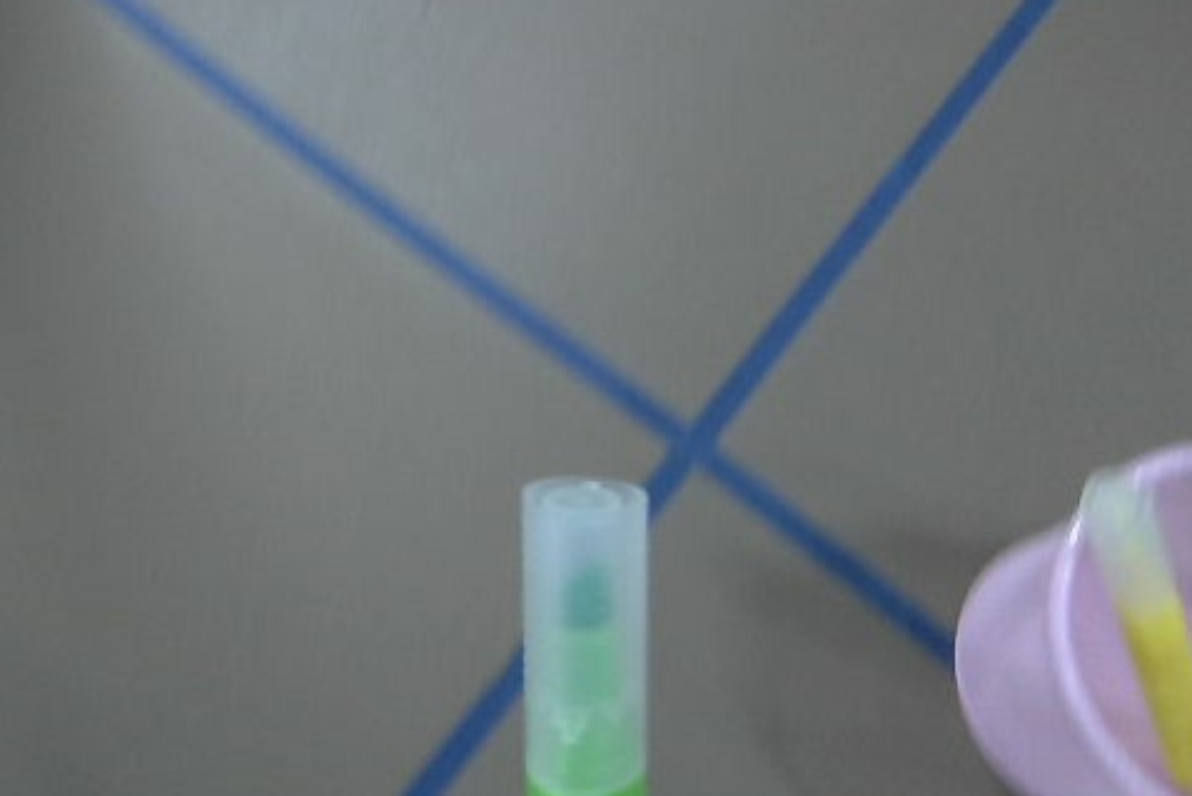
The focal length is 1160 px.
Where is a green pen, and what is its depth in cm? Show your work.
Pixel: (587, 540)
Edges: (524, 684), (644, 684)
Size in pixels = 644 - 524 = 120 px
Actual size ≈ 1.7 cm
Depth = focal length × actual size / size in pixels = 1160 × 1.7 / 120 = 16.4 cm
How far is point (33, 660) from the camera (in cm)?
41.7
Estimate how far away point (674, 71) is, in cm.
49.0
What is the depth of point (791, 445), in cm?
40.6
